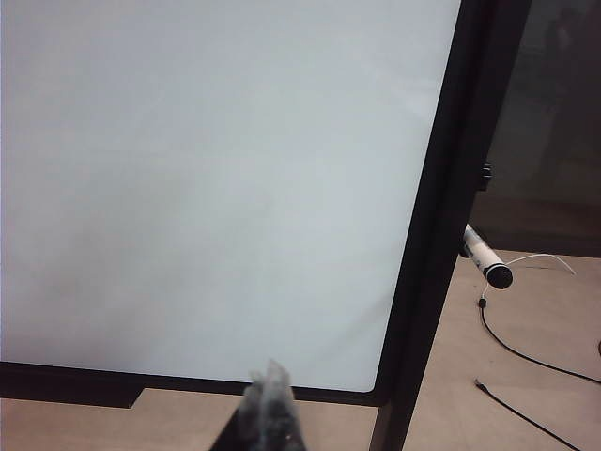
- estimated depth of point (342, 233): 32.1 centimetres
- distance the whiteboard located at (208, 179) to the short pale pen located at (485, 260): 19.7 centimetres
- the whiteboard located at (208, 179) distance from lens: 30.6 centimetres
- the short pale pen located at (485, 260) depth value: 27.8 centimetres
